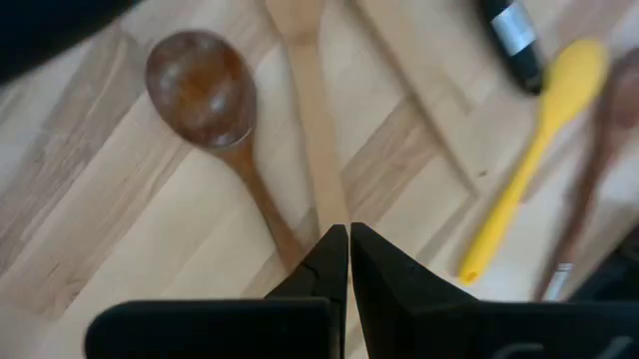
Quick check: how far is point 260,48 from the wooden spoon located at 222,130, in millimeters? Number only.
57
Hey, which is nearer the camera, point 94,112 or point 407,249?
point 94,112
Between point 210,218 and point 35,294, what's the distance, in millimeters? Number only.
127
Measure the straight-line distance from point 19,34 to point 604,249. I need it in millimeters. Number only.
451
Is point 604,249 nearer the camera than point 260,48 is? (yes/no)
no
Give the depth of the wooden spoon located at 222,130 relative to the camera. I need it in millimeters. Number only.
196
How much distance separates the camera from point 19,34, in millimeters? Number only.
183
